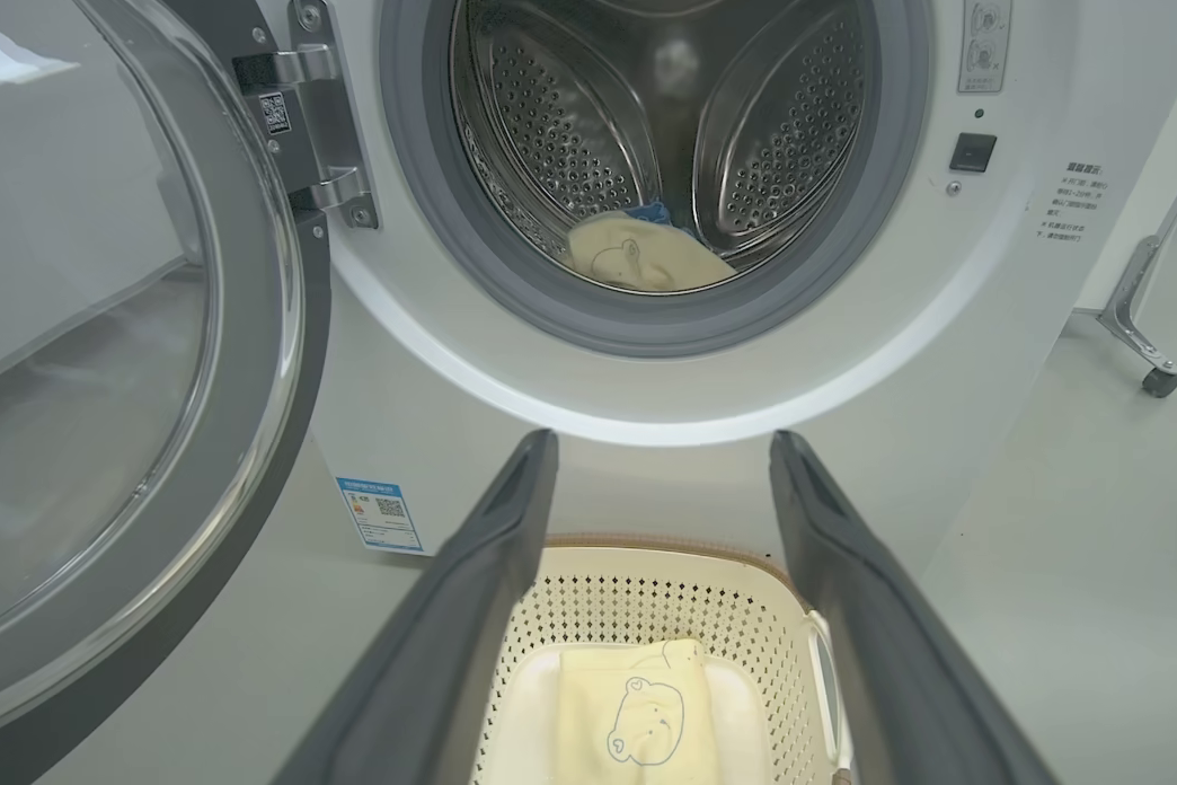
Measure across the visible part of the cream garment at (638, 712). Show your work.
True size ≈ 12.7 cm
Opposite edges: (558, 712), (710, 712)
Apparent size = 710 - 558 = 152 px
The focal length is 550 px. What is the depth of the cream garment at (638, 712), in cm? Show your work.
Depth = focal length · true size / apparent size = 550 · 12.7 / 152 = 46.0 cm
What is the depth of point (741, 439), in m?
0.44
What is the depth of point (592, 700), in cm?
45.1
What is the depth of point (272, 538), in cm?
59.9
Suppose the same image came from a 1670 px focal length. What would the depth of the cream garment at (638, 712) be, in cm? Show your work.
Depth = focal length · true size / apparent size = 1670 · 12.7 / 152 = 139.5 cm
